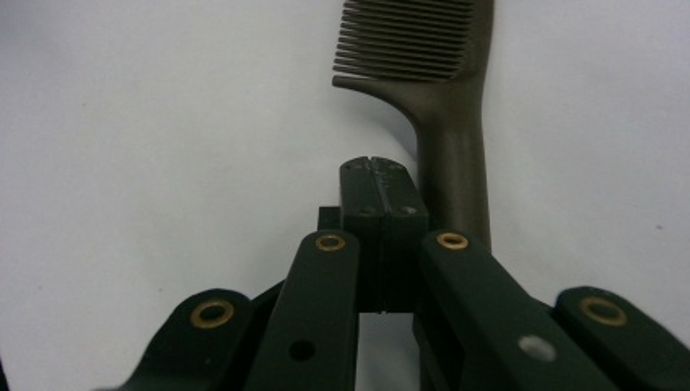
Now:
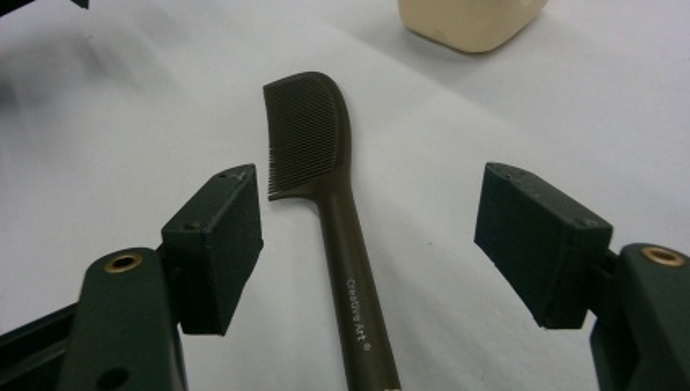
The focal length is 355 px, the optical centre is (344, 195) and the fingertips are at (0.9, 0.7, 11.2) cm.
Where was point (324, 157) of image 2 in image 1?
[443, 51]
